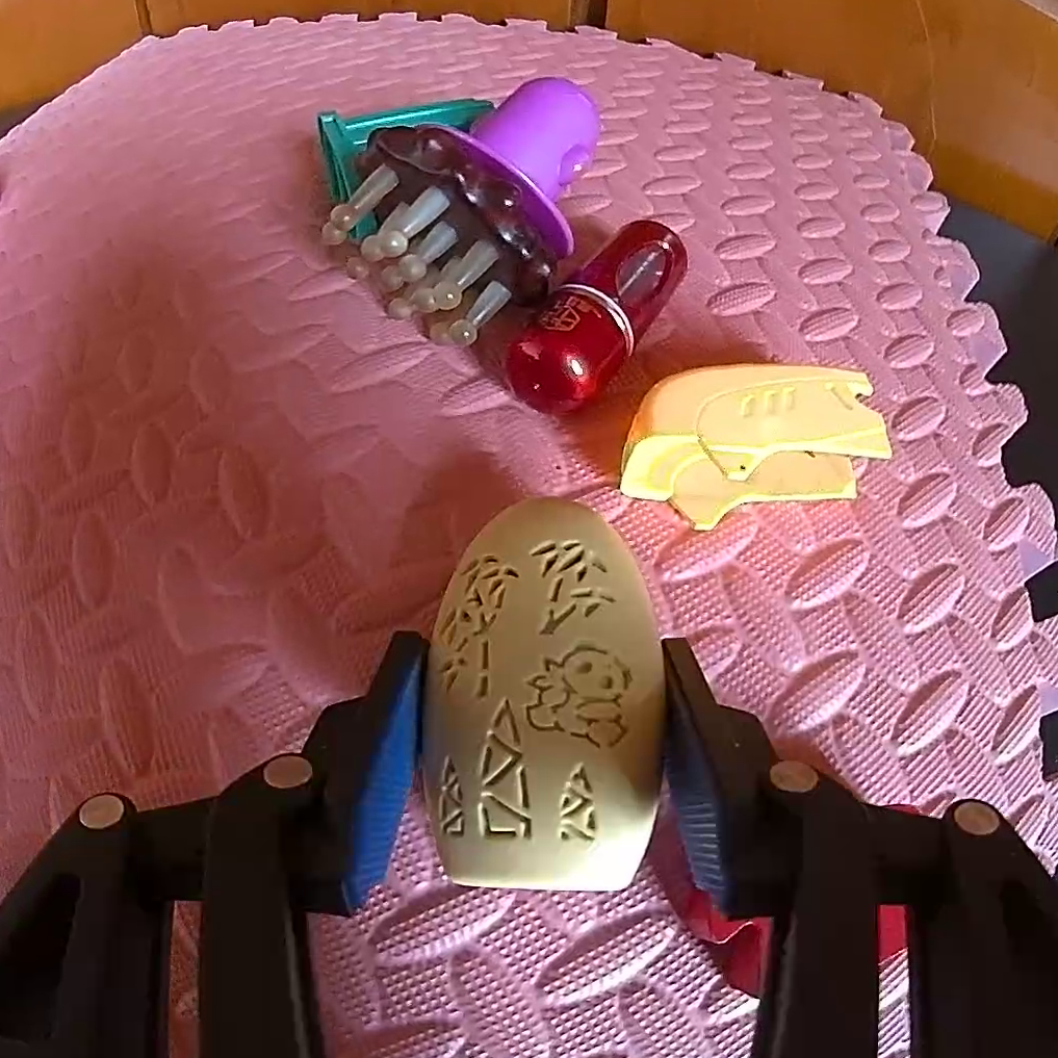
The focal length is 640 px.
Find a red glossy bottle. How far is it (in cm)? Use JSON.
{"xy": [596, 317], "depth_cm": 15.0}
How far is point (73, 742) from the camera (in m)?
0.11
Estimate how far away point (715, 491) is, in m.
0.14
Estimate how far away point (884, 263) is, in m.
0.22
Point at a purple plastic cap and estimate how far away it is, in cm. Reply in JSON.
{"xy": [539, 134], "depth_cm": 15.2}
